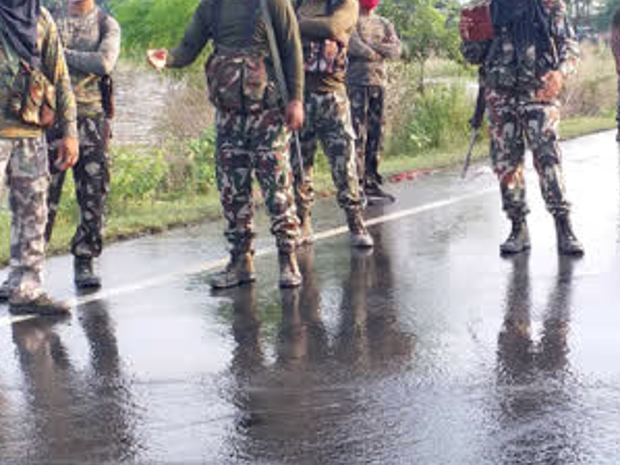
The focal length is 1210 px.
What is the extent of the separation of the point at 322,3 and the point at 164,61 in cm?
134

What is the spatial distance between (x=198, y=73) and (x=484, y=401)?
1730 cm

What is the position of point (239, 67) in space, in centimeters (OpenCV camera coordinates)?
(-41, -97, 718)

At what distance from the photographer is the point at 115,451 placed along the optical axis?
4.60m

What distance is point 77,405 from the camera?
523 cm

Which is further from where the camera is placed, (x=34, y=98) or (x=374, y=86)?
(x=374, y=86)

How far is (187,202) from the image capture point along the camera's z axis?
11.7m

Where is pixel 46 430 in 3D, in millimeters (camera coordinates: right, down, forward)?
(-1008, 758, 4929)

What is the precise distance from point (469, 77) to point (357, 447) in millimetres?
20165

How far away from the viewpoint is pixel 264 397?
5137mm

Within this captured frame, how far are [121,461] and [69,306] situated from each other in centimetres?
276

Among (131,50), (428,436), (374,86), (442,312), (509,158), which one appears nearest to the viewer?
(428,436)

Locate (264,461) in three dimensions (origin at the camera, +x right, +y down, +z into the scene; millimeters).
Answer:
(-151, 791, 4342)

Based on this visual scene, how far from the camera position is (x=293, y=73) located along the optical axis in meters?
7.23

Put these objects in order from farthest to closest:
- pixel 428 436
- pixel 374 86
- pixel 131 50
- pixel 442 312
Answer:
1. pixel 131 50
2. pixel 374 86
3. pixel 442 312
4. pixel 428 436

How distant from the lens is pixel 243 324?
648 cm

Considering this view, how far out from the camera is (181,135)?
1809cm

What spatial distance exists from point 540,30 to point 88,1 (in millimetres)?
2881

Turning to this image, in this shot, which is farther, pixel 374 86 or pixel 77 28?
pixel 374 86

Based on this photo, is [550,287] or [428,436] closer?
[428,436]

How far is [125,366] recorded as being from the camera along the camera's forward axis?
5.82 meters

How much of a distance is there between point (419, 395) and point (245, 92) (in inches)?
109

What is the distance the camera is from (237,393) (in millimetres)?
5229
